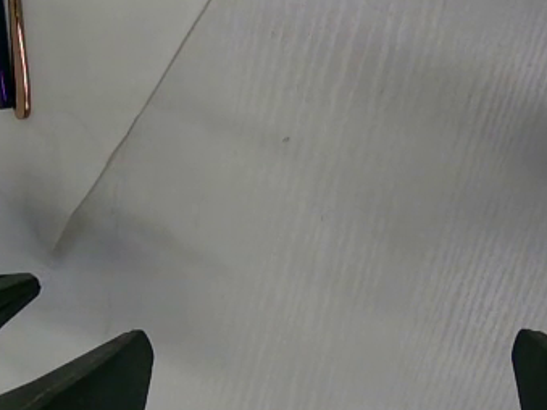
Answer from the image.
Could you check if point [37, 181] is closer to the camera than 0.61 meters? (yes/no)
Yes
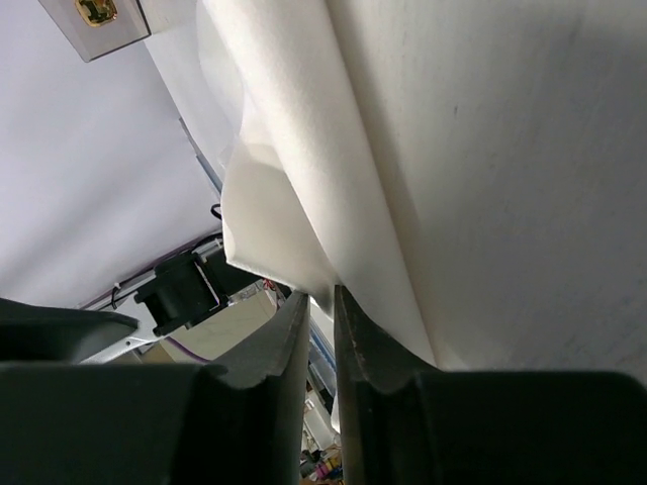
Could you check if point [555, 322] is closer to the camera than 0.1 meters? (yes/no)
Yes
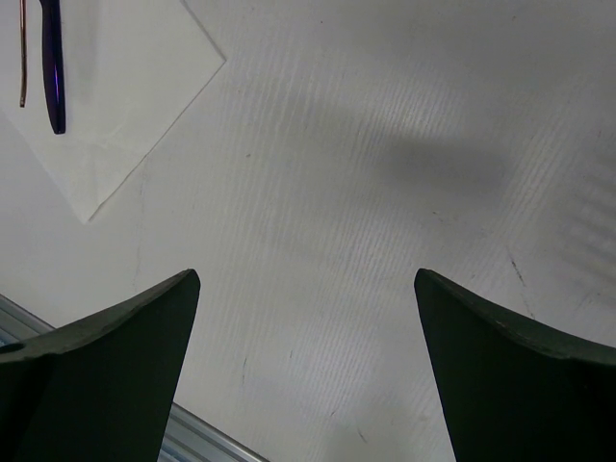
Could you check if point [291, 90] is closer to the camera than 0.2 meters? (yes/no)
No
